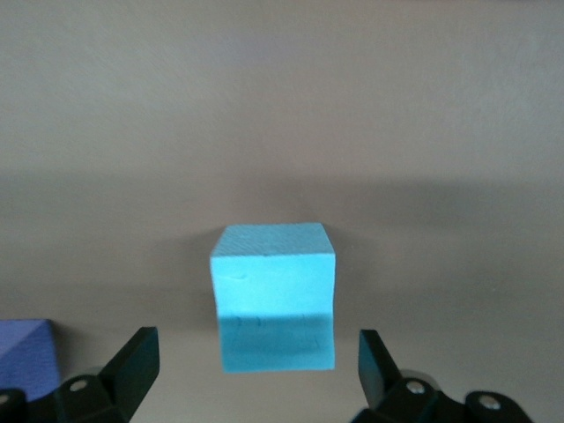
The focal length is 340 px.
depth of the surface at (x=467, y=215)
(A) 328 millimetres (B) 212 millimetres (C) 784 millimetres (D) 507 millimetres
(B)
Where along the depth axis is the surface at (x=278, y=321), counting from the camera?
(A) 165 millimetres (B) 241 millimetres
(A)
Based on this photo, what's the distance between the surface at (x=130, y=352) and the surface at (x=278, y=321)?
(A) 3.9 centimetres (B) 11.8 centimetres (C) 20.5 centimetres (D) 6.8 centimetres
(D)
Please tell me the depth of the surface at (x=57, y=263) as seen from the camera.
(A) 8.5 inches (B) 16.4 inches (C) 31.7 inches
(A)
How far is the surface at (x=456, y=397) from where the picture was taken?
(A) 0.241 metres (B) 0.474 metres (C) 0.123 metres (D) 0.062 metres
(A)
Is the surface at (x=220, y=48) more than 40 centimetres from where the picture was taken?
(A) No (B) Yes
(A)
